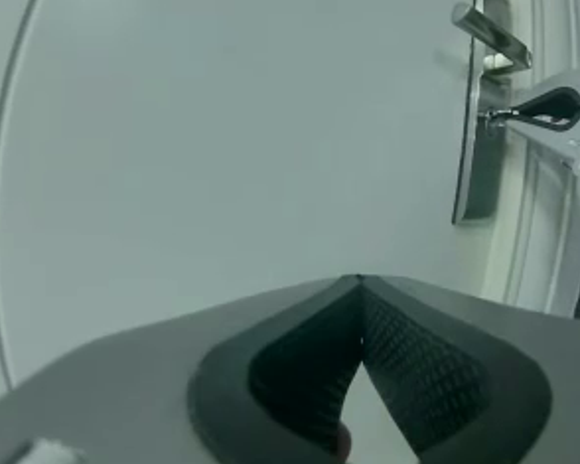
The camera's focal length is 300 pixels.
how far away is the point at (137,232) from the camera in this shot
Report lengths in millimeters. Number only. 233
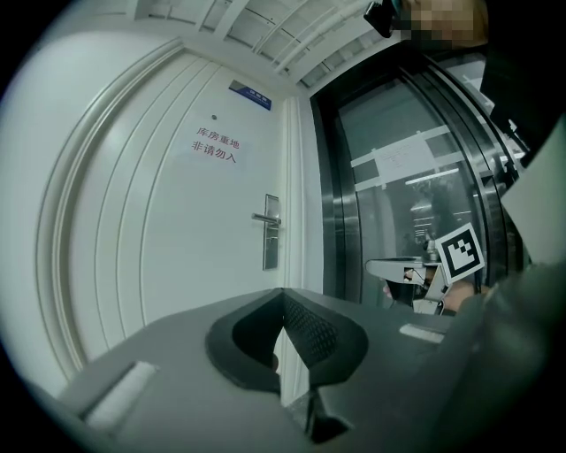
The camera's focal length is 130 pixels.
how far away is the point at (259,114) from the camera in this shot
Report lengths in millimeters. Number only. 626
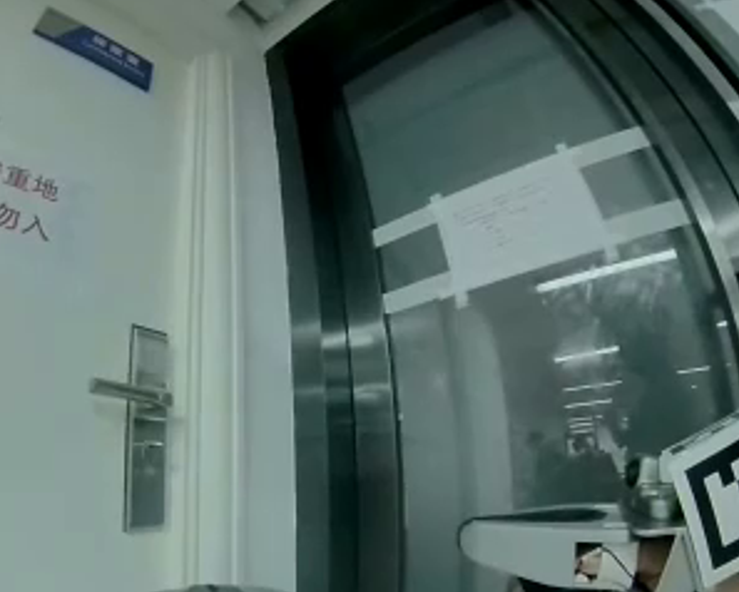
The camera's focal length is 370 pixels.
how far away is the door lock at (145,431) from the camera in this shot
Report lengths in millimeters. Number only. 457
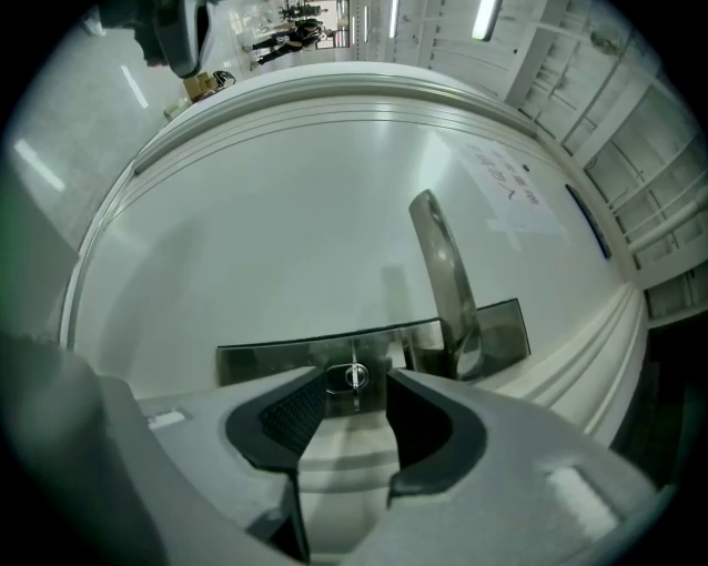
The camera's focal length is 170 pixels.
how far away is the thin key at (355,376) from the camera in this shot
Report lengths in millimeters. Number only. 129
